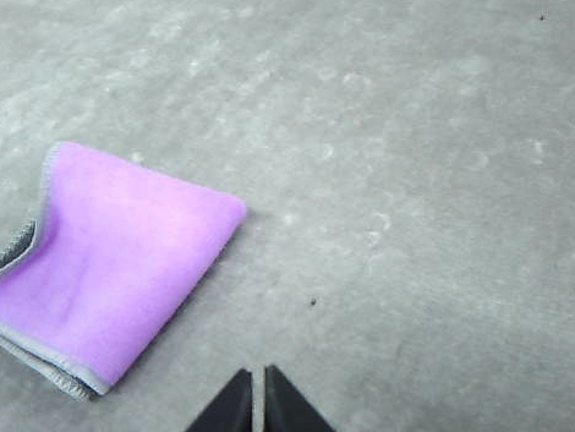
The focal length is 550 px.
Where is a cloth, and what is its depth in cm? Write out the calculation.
Location: (125, 236)
Opposite edges: (23, 362), (156, 172)
Size in the image = √((156 - 23)² + (362 - 172)²) = 232 px
True size ≈ 12.5 cm
Distance from the camera = focal length · true size / size in the image = 550 · 12.5 / 232 = 29.6 cm
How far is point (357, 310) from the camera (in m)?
0.261
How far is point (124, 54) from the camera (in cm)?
45.2
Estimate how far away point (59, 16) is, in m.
0.521
